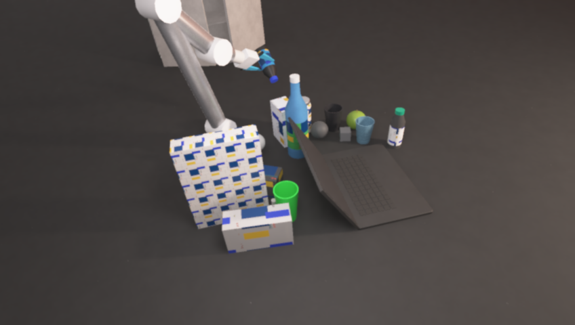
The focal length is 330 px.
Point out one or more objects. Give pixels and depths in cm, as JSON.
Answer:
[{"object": "ball", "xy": [319, 129], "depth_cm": 123.0}, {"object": "bottle", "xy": [297, 116], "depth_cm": 107.7}, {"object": "box", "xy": [220, 172], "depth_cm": 86.2}]

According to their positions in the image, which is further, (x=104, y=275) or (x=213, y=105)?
(x=213, y=105)

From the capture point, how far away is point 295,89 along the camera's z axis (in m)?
1.040

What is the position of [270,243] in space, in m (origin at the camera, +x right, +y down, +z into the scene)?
(-0.047, 0.218, 0.894)

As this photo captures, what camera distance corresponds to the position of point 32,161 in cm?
128.0

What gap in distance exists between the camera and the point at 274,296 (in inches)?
31.46

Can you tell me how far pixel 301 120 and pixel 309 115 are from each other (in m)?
0.170

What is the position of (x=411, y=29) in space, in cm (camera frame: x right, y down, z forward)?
(78.8, -84.8, 211.2)

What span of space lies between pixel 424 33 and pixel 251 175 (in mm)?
1702

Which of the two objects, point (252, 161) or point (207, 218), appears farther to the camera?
point (207, 218)

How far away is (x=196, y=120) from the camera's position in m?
1.431

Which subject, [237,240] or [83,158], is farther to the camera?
[83,158]

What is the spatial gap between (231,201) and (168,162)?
1.373 feet

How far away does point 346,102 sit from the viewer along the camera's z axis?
1470 millimetres

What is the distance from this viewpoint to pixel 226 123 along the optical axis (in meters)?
1.155

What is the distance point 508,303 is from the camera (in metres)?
0.751

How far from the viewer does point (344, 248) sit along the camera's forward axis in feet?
2.918

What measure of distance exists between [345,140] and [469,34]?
1.324m
